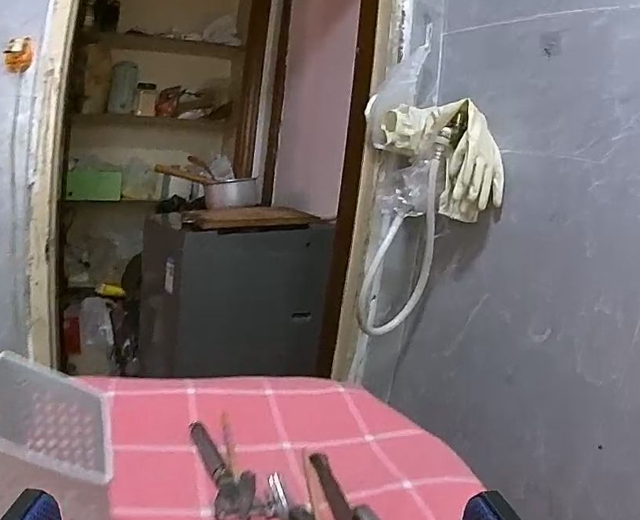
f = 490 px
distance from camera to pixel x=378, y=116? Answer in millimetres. 1043 mm
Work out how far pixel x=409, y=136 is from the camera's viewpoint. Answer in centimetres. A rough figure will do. 97 cm
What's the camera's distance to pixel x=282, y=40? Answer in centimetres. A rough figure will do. 205 cm
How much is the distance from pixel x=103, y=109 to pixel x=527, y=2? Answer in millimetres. 1759 mm
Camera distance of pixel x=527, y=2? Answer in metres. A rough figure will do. 0.84 m
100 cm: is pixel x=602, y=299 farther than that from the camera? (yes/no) no
